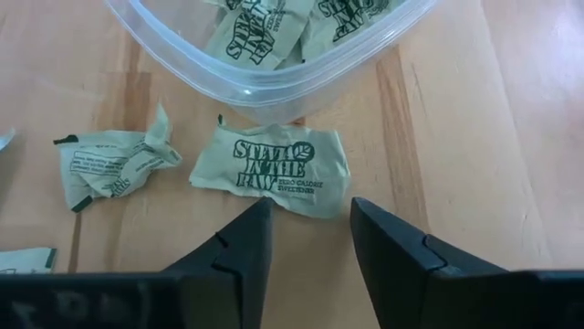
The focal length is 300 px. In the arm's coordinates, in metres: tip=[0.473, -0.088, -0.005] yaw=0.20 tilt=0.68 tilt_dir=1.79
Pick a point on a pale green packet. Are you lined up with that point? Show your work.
Pale green packet: at (280, 163)
Spot straight below the gripper: (318, 214)
Offset right in the picture ≈ -0.013 m
Offset up in the picture ≈ 0.019 m
Picture right, in the arm's axes = (cos(yaw), sin(yaw)) = (cos(0.20), sin(0.20)) = (0.980, 0.199)
Picture up, in the arm's axes = (-sin(yaw), cos(yaw)) = (-0.199, 0.980)
Move = offset right × picture right + offset up × picture up = -0.013 × (0.980, 0.199) + 0.019 × (-0.199, 0.980) = (-0.017, 0.016) m
Target = tip + move = (0.473, -0.088) + (-0.017, 0.016) = (0.456, -0.072) m
Length of the move = √((-0.017)² + 0.016²) = 0.023 m
Lined up (within 0.02 m)? 0.023 ≥ 0.02, so no
